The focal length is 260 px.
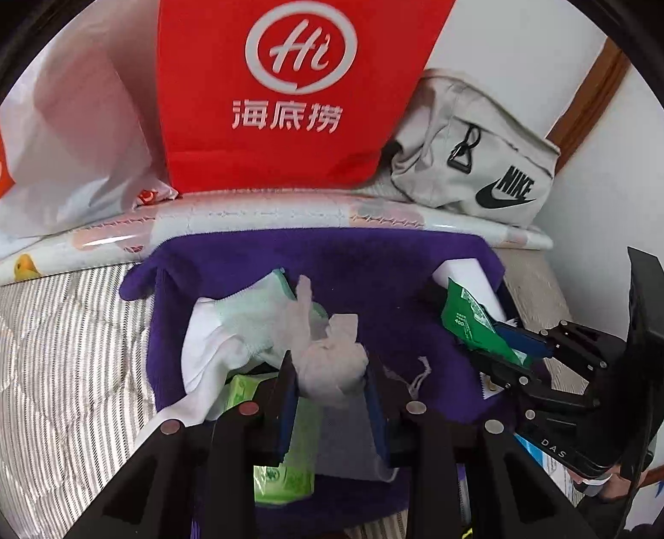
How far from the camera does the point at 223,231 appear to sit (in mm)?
182

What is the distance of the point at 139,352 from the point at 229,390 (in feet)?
0.307

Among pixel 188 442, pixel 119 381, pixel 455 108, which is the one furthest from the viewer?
pixel 455 108

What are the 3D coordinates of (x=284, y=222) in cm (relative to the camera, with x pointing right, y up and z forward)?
(-3.7, 3.7, 20.2)

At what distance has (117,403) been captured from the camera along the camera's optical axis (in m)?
0.122

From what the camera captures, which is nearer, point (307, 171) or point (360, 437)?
point (360, 437)

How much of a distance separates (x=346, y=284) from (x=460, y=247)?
0.445 ft

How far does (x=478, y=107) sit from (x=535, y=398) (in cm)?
30.2

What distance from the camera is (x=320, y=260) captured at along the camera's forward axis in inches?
8.42

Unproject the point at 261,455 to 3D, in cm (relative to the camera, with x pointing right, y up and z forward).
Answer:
(-2.0, -5.2, 5.8)

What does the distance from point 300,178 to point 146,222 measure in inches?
6.26

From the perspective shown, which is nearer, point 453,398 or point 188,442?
point 188,442

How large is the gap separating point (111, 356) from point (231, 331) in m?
0.114

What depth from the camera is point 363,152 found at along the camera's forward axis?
25.6 cm

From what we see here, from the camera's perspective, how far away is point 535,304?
1.036ft

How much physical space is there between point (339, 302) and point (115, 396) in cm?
19.6

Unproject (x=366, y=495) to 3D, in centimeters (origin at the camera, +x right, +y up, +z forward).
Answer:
(2.2, -14.2, 11.9)

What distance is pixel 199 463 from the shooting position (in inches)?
2.18

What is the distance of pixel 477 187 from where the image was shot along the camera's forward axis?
11.24 inches

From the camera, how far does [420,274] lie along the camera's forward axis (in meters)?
0.248

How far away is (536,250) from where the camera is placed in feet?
1.351

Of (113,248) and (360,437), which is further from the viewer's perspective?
(113,248)

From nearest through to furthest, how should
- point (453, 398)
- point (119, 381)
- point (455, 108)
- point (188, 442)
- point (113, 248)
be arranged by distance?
point (188, 442) < point (119, 381) < point (113, 248) < point (453, 398) < point (455, 108)
